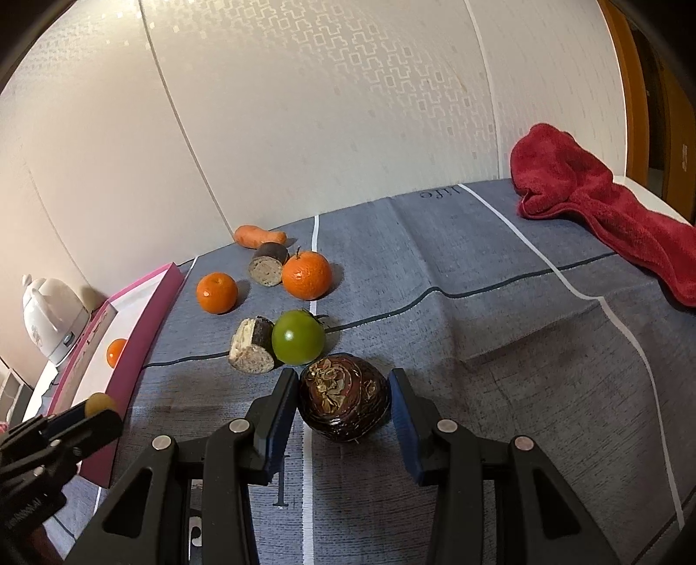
Estimate the camera's range to the surface at 540,419. Answer in a sentence. From the lens, the surface at 540,419 is about 0.095 m away.
Please compare the surface at 529,179 and the surface at 376,410 and say which is nearer to the camera. Answer in a sentence. Between the surface at 529,179 and the surface at 376,410, the one closer to the camera is the surface at 376,410.
From this vantage point, how far off is the surface at 451,160? Answer in a sentence. The distance between the lens and the surface at 451,160 is 0.293 m.
Which lies at the greater depth: the surface at 428,162 or the surface at 152,241? Answer in a sentence. Between the surface at 152,241 and the surface at 428,162, the one that lies farther from the camera is the surface at 152,241.
Checking: how far is the surface at 212,196 from my camera right now? Answer in a sentence. From the viewpoint of this photo, the surface at 212,196 is 0.315 m away.
I'd like to know the distance between the surface at 428,162 and the surface at 376,410. Answer in a sentence. The distance separating the surface at 428,162 and the surface at 376,410 is roughly 0.311 m.
